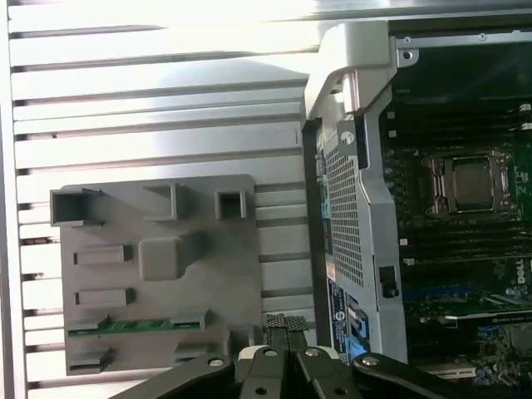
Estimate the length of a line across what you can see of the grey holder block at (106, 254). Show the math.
Physical size ≈ 6.3 cm
Opposite edges: (72, 257), (132, 253)
Size in the image = √((132 - 72)² + (257 - 253)²) = 60 px
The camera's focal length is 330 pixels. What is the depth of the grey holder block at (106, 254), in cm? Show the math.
Depth = focal length × physical size / size in the image = 330 × 6.3 / 60 = 34.6 cm
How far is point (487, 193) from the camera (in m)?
0.356
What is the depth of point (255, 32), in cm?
38.2
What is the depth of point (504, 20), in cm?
21.5
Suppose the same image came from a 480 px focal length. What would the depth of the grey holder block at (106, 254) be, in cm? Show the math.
Depth = focal length × physical size / size in the image = 480 × 6.3 / 60 = 50.4 cm
